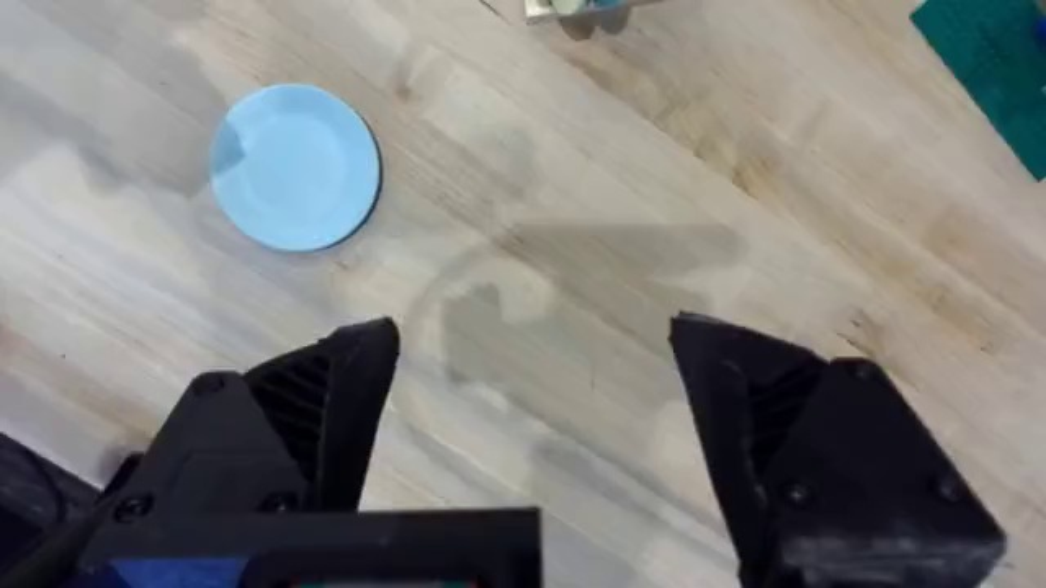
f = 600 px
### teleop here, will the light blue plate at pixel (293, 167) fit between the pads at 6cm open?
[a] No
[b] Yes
[a]

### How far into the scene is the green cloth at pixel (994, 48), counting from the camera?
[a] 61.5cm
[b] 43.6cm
[b]

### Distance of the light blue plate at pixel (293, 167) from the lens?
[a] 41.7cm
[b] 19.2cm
[a]

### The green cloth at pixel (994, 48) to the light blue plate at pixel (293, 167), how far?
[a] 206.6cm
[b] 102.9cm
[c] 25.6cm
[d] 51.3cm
[d]

